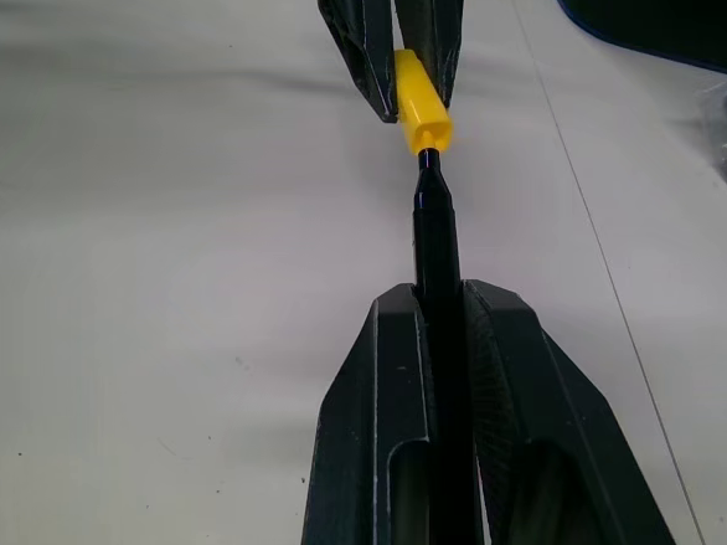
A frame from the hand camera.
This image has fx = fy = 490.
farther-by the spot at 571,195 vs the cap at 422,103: 18 centimeters.
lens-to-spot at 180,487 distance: 16 centimeters.
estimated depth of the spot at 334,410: 7 centimeters.
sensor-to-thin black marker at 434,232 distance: 10 centimeters.
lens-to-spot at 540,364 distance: 7 centimeters.
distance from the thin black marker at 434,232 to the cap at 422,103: 4 centimeters.
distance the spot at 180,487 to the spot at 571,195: 26 centimeters.
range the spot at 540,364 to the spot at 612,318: 22 centimeters.
